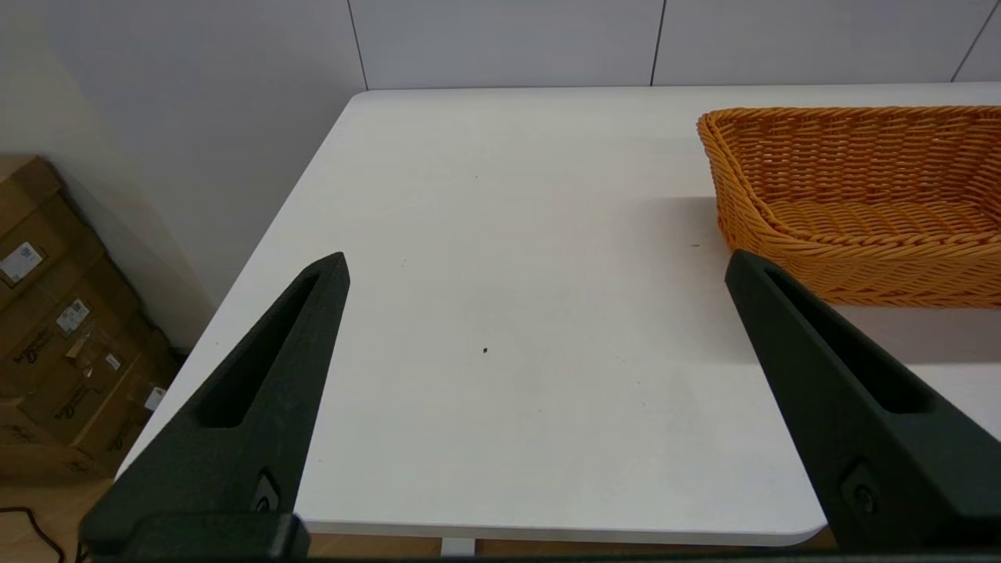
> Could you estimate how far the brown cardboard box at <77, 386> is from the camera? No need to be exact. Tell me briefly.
Maybe 89 centimeters.
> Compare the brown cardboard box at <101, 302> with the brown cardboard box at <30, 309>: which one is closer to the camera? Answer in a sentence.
The brown cardboard box at <30, 309> is the nearer one.
